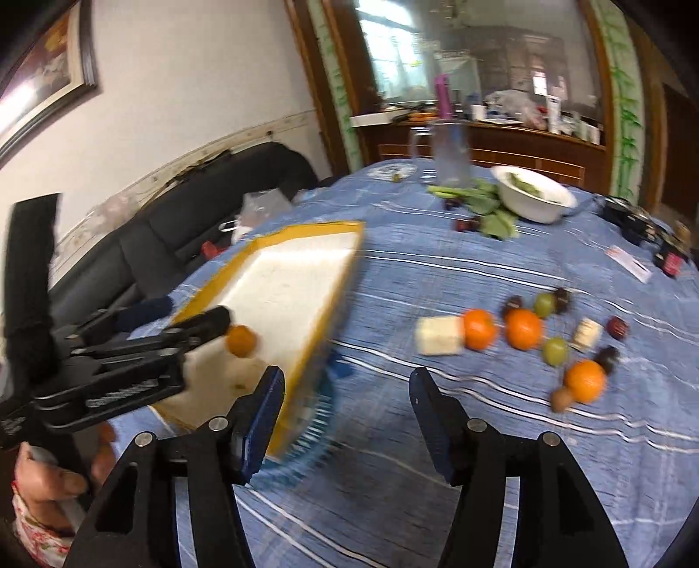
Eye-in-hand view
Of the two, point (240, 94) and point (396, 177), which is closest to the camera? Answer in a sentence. Comparing how far point (240, 94) and point (396, 177) are from the camera, the nearer is point (396, 177).
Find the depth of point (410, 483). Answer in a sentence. The depth of point (410, 483) is 14.2 cm.
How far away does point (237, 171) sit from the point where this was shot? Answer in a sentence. Point (237, 171) is at a depth of 107.0 cm.
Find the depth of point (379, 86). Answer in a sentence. Measured from the camera, point (379, 86) is 113.5 cm away.
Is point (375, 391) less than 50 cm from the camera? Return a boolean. true
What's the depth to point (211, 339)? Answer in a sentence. The camera sees point (211, 339) at a depth of 14.0 cm.
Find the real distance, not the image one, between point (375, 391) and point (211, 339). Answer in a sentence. The estimated distance from point (211, 339) to point (375, 391) is 13.0 cm.
